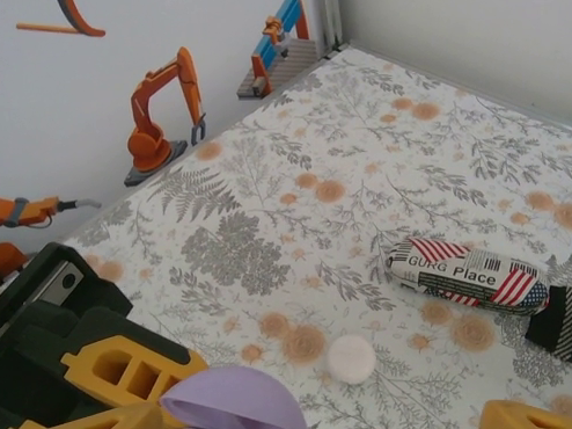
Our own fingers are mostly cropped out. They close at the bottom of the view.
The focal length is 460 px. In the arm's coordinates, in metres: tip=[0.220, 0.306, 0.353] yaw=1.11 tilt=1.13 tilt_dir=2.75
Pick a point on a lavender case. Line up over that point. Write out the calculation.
Lavender case: pixel (240, 413)
Going straight down, the gripper lands: below the picture
Error right in the picture ≈ -0.026 m
Error up in the picture ≈ 0.013 m
Picture right, in the arm's axes = (cos(yaw), sin(yaw)) = (cos(1.11), sin(1.11)) = (0.445, 0.896)
Picture up, in the arm's axes = (-sin(yaw), cos(yaw)) = (-0.896, 0.445)
Move = error right × picture right + error up × picture up = -0.026 × (0.445, 0.896) + 0.013 × (-0.896, 0.445) = (-0.023, -0.018) m
Goal = tip + move = (0.220, 0.306) + (-0.023, -0.018) = (0.197, 0.288) m
Length of the move = √((-0.023)² + (-0.018)²) = 0.029 m
Already lined up (within 0.02 m)? 0.029 ≥ 0.02, so no
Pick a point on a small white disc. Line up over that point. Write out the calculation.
Small white disc: pixel (350, 355)
Going straight down, the gripper lands: below the picture
Error right in the picture ≈ -0.022 m
Error up in the picture ≈ 0.170 m
Picture right, in the arm's axes = (cos(yaw), sin(yaw)) = (cos(1.11), sin(1.11)) = (0.445, 0.896)
Picture up, in the arm's axes = (-sin(yaw), cos(yaw)) = (-0.896, 0.445)
Move = error right × picture right + error up × picture up = -0.022 × (0.445, 0.896) + 0.170 × (-0.896, 0.445) = (-0.162, 0.056) m
Goal = tip + move = (0.220, 0.306) + (-0.162, 0.056) = (0.058, 0.362) m
Length of the move = √((-0.162)² + 0.056²) = 0.171 m
Already lined up (within 0.02 m)? 0.171 ≥ 0.02, so no
